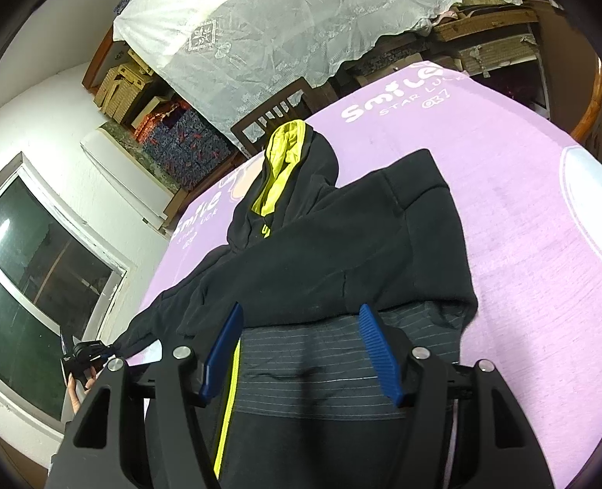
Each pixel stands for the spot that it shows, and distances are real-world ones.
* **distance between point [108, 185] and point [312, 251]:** 151.1 centimetres
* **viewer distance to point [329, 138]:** 40.8 centimetres
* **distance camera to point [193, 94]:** 88.4 centimetres
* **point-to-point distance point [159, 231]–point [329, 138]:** 134.8 centimetres
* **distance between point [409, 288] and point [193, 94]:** 120.9 centimetres
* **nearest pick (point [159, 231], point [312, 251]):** point [312, 251]
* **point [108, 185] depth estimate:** 106.8 centimetres
